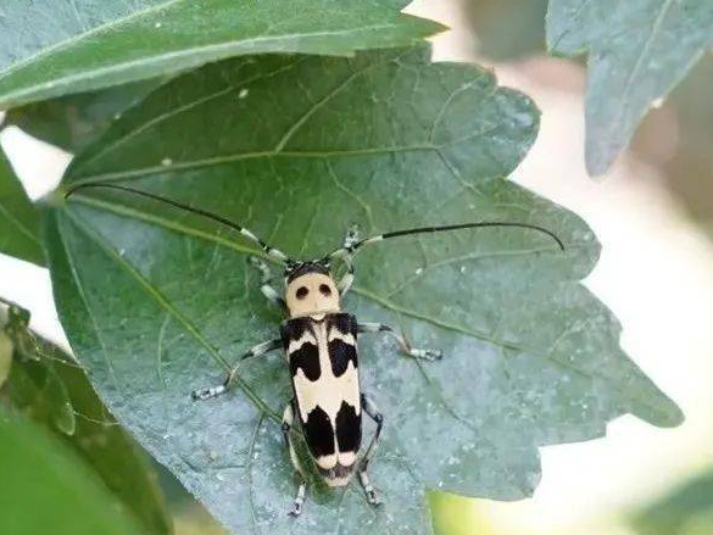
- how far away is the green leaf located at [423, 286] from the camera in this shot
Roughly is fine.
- 14 centimetres.
